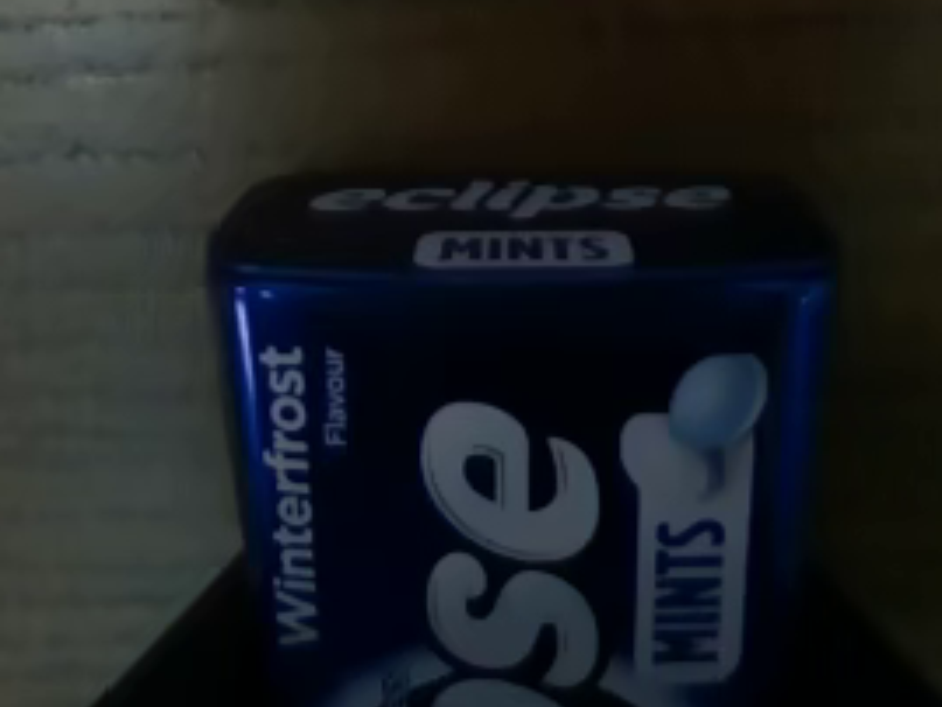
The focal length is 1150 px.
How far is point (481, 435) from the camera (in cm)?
6.5
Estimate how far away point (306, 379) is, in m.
0.066
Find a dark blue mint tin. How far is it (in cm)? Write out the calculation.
Position in the image: (523, 344)
Opposite edges: (243, 497), (803, 497)
Size in the image = 803 - 243 = 560 px
Real size ~ 3.3 cm
Depth = focal length * real size / size in the image = 1150 * 3.3 / 560 = 6.8 cm
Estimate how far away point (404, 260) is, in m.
0.066
